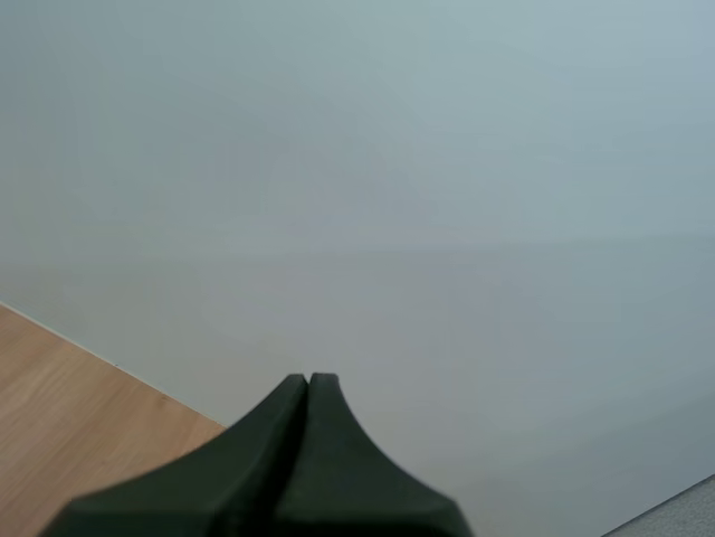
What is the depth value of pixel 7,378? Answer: 0.460 m
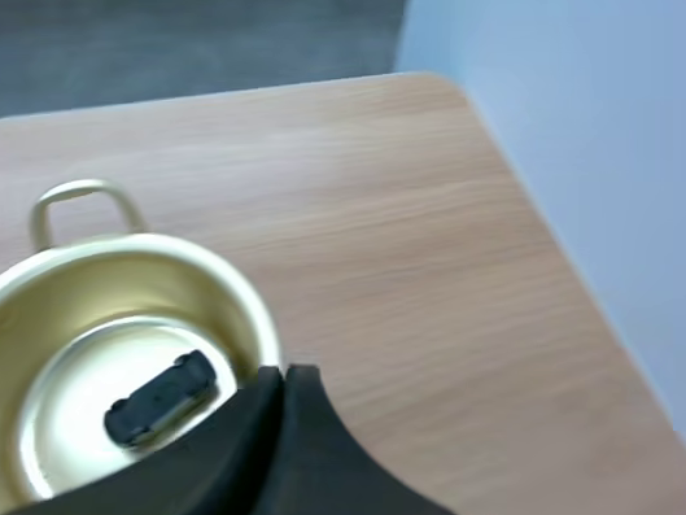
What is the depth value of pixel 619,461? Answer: 0.329 m
